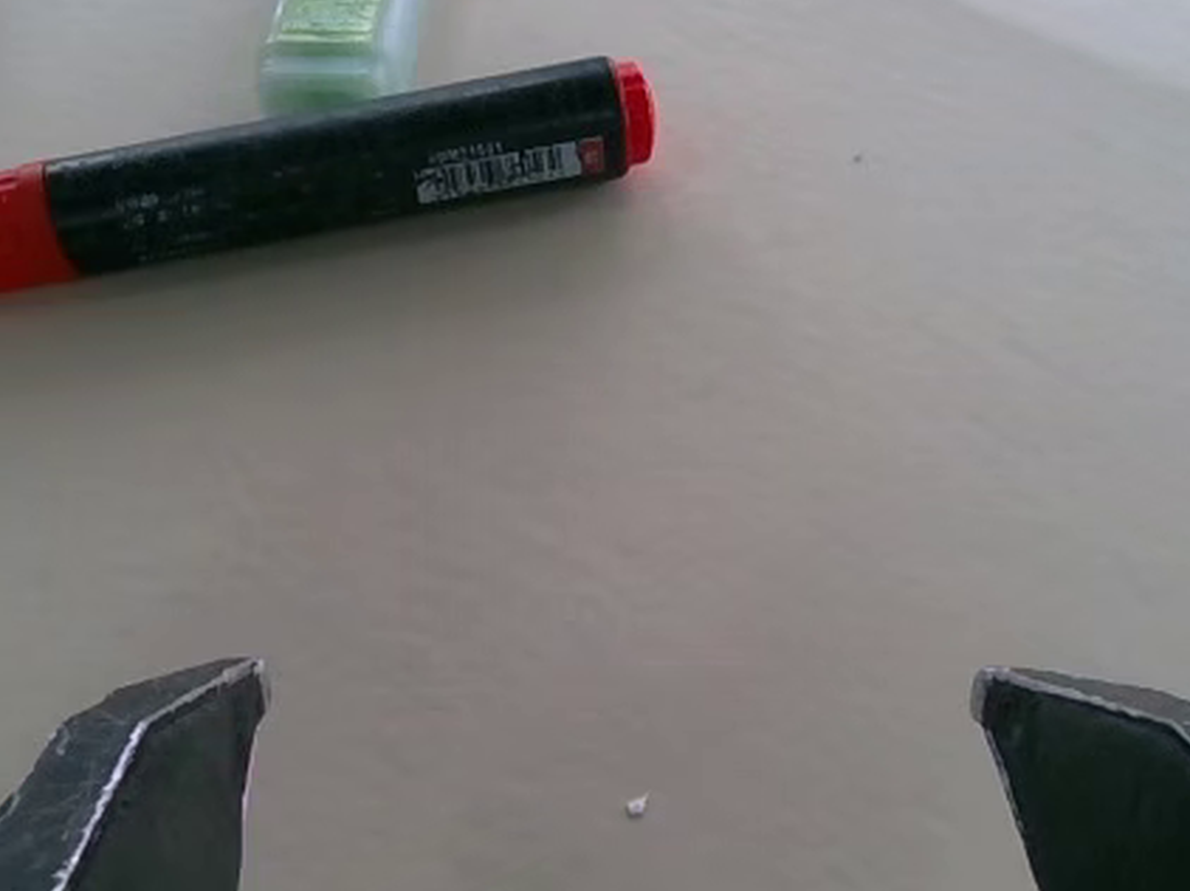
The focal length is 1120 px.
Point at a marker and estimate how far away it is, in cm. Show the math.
Location: (568, 125)
Endpoints: (242, 127), (263, 241)
Size in the image = sqrt((263 - 242)^2 + (241 - 127)^2) = 116 px
True size: about 1.8 cm
Depth = focal length * true size / size in the image = 1120 * 1.8 / 116 = 17.4 cm
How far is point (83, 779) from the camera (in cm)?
7.0
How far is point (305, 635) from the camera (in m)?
0.149
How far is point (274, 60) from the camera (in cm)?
19.6
